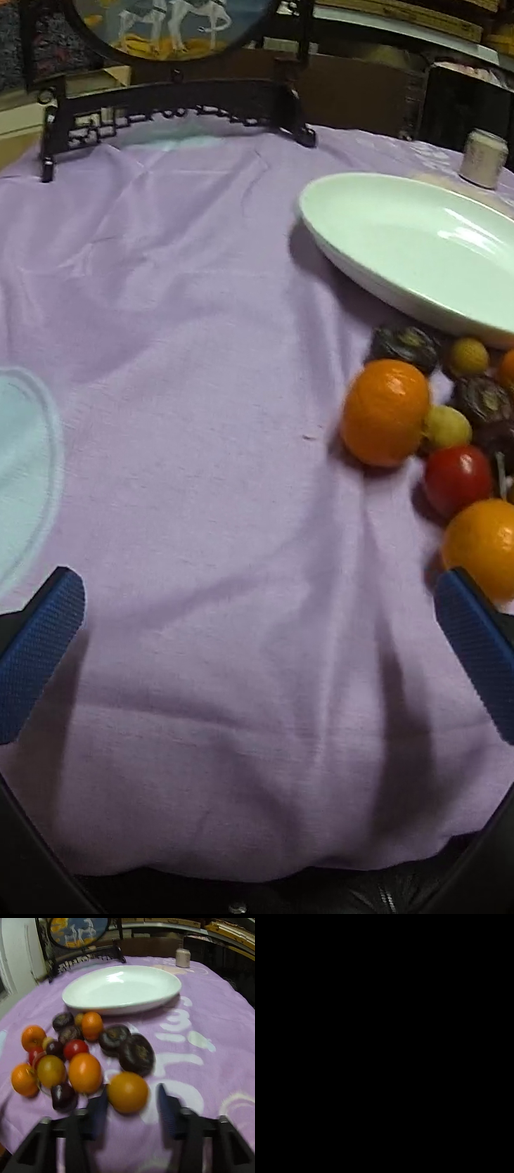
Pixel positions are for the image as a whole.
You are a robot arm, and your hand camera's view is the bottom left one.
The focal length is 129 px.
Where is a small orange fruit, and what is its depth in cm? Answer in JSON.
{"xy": [128, 1092], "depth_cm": 9.5}
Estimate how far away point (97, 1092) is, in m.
0.12
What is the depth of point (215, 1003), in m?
0.23
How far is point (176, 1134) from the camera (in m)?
0.06
